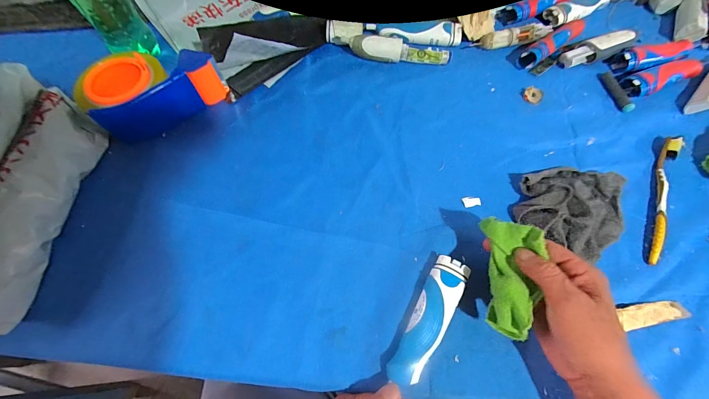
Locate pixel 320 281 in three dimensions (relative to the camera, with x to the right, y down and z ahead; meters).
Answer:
(-0.037, 0.089, 0.326)

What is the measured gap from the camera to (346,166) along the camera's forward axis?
0.383 m

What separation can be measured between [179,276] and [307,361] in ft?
0.542

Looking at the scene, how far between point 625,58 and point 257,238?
568 millimetres

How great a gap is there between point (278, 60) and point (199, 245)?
0.288m

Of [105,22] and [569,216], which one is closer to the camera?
[569,216]

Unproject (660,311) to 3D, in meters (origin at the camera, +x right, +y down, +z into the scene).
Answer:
(0.315, 0.116, 0.310)

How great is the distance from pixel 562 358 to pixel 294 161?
34.0 centimetres

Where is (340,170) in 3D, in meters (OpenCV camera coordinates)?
(-0.018, -0.037, 0.382)

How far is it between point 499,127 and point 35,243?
0.551m

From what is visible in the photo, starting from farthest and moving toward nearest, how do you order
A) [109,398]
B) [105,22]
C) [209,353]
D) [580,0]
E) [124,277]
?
[109,398] > [580,0] > [105,22] > [124,277] > [209,353]

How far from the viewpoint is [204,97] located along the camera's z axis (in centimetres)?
39.7

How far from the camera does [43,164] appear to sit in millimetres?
318

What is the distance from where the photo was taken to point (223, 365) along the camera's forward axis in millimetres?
290

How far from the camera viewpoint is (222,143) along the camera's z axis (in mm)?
395

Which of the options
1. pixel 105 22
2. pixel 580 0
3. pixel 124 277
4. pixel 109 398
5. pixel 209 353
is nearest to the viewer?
pixel 209 353

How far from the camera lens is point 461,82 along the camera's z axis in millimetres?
438

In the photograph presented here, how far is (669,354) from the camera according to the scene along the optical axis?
298 mm

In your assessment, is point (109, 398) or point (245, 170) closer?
point (245, 170)

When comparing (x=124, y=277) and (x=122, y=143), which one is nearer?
(x=124, y=277)

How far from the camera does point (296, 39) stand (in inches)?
17.39

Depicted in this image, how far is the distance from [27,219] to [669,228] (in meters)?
0.688

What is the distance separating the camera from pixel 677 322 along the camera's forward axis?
1.020ft
